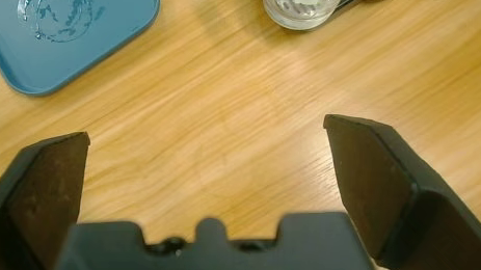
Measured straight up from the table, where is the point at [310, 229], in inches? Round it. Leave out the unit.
9
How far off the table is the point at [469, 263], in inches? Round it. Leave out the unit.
8
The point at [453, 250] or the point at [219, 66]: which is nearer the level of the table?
point at [219, 66]
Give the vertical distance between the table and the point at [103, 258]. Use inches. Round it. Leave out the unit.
9
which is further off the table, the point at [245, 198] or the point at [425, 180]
point at [425, 180]
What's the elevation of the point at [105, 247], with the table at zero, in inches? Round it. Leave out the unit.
9
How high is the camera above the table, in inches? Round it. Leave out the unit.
11
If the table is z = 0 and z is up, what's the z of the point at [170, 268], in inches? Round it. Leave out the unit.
9
